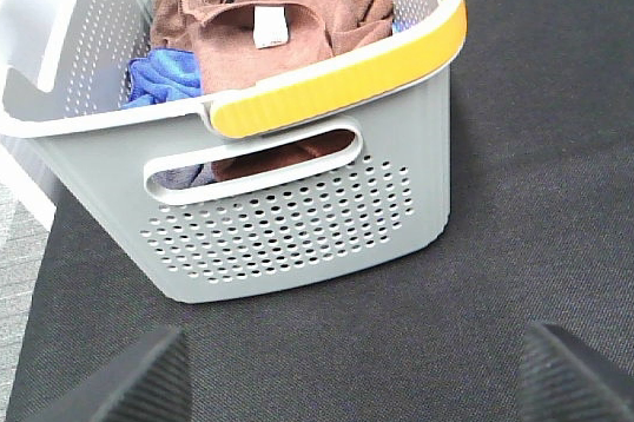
How far is it, along the gripper's heading, from the fingertips to the blue cloth @ (164,74)?
1. 0.19 metres 2. 0.40 metres 3. 0.09 metres
2
Compare the towel @ (243,50) and the grey basket @ (309,222): which is nearer the fingertips?
1. the grey basket 2. the towel
1
With depth held fixed, what translation aligns the gripper with the blue cloth @ (164,74)?
1. left 0.15 metres; up 0.01 metres 2. right 0.15 metres; up 0.01 metres
1
